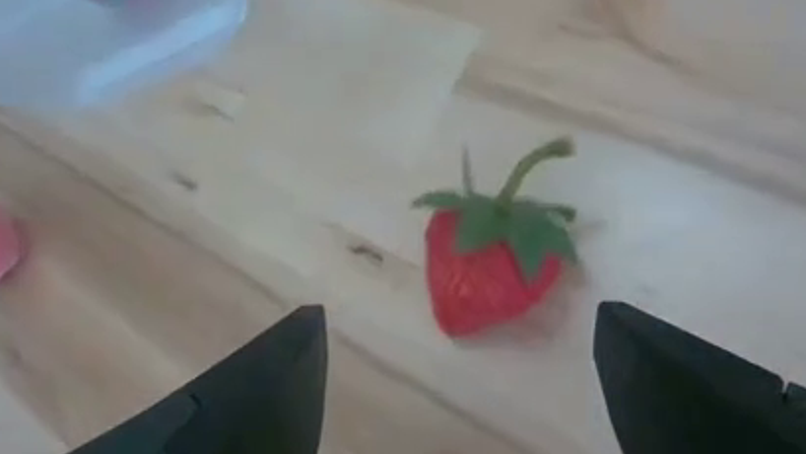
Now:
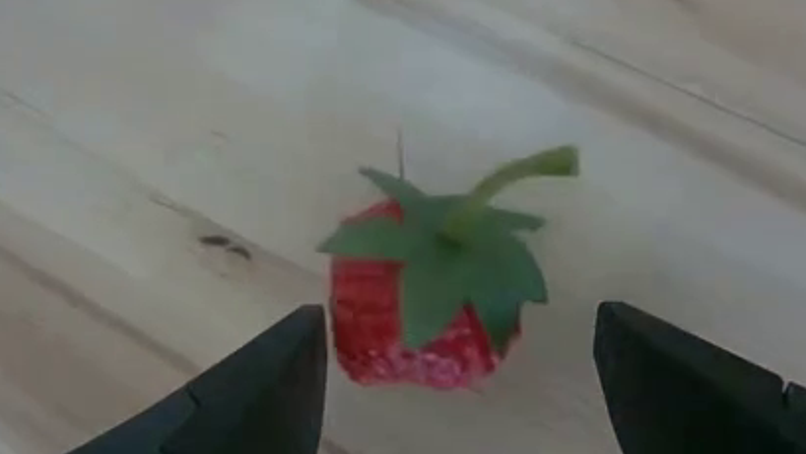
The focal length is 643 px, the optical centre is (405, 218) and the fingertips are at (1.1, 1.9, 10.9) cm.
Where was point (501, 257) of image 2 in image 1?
[536, 222]
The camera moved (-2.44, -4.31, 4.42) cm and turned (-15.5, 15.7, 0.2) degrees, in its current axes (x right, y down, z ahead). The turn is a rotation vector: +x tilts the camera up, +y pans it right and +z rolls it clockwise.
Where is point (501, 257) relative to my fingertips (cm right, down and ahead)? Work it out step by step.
Match in image 1: (536, 222)
Lens distortion: small
Without the rotation = (536, 222) rotated by (15.5, -15.7, -0.2) degrees = (358, 44)
Shift in y = 44 - 257 = -213 px
Pixels from centre = 44 - 218 = -174 px
Depth = (focal length · move down - pixels from centre · move ahead) / shift = (643 · (-4.31) - (-174) · 4.42) / (-213) = (-2771.33 - (-769.08)) / (-213) = -2002.25 / (-213) = 9.4 cm
Right of the camera = (x - centre x) · depth / focal length = (501 - 405) · 9.4 / 643 = 1.4 cm
Down from the camera = (y - centre y) · depth / focal length = (257 - 218) · 9.4 / 643 = 0.6 cm
From the fingertips = (right, down, depth) - fingertips = (1.4, 0.6, 9.4) - (1.1, 1.9, 10.9) = (0.3, -1.3, -1.5) cm
Would closing now pinch that exact spot? maybe
